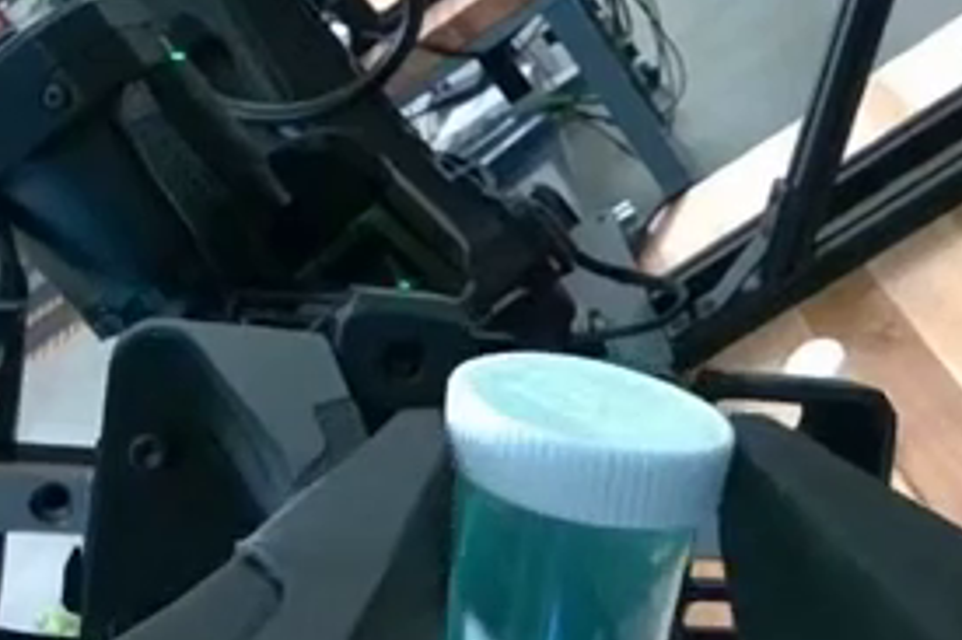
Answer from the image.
[request] The white cap seen at (582, 438): how wide in millimeters? Return JSON.
[reply] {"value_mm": 25}
